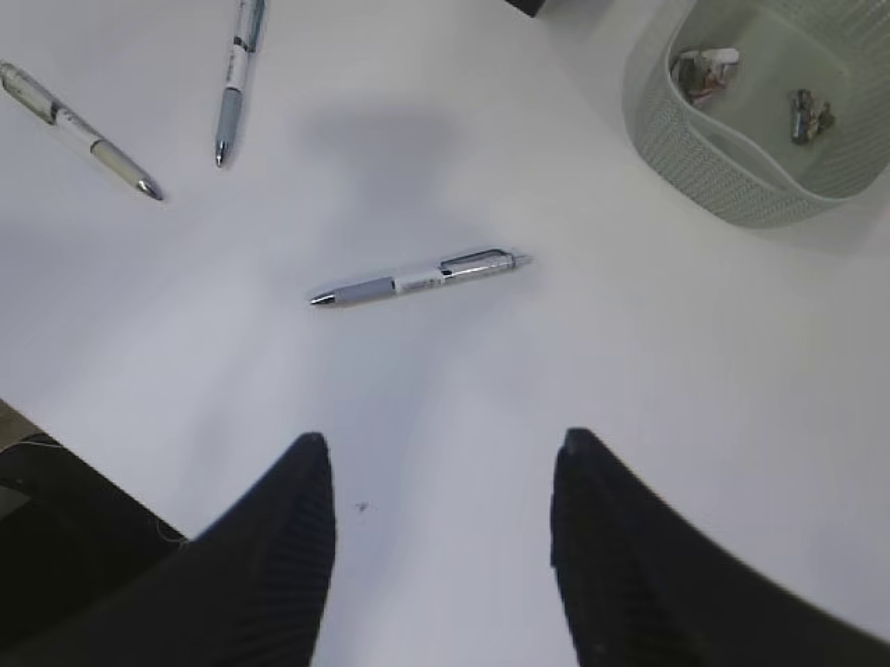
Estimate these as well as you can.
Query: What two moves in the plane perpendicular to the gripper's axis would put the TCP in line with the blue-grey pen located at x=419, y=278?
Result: Left 0.9cm, then down 9.4cm.
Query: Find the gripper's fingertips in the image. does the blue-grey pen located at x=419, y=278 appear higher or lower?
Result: Higher.
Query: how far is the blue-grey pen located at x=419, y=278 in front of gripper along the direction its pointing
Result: Approx. 31.5cm.
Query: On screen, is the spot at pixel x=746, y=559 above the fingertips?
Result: No.
